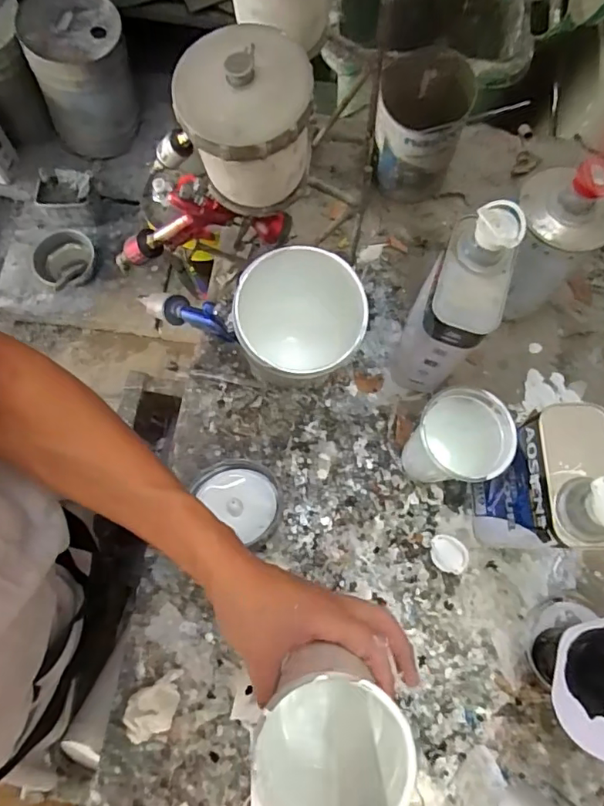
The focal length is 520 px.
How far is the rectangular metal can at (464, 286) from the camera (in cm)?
53.3
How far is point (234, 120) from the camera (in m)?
0.38
